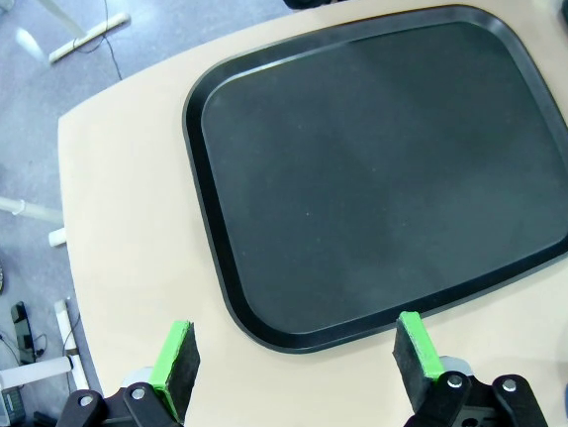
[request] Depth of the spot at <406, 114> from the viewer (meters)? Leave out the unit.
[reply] 0.291
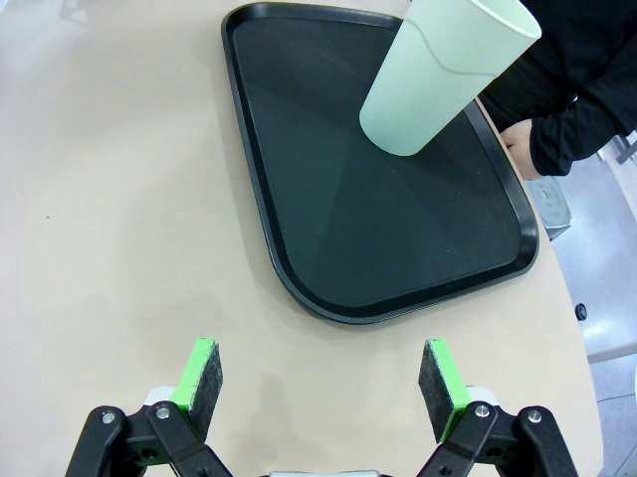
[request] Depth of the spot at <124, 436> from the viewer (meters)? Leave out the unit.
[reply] 0.077
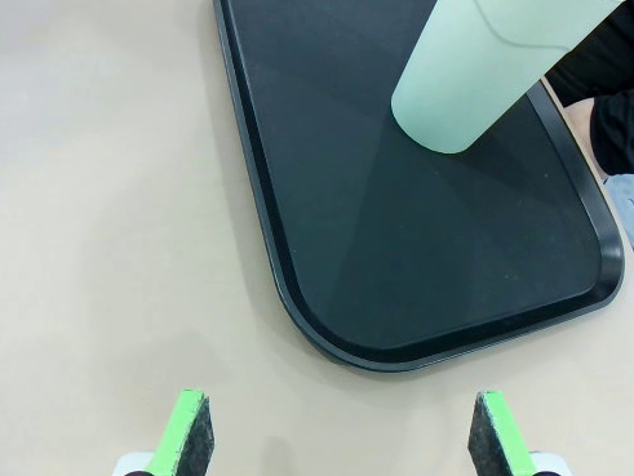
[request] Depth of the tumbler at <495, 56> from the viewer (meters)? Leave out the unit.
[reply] 0.222
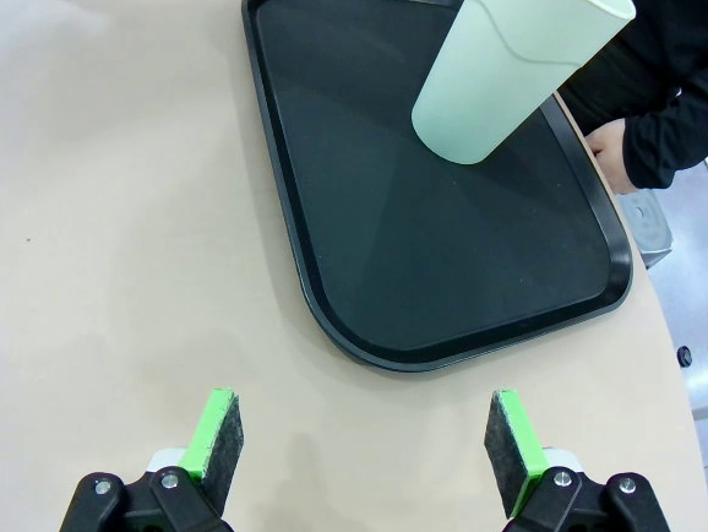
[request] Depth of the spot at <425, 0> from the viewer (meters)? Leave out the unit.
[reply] 0.386
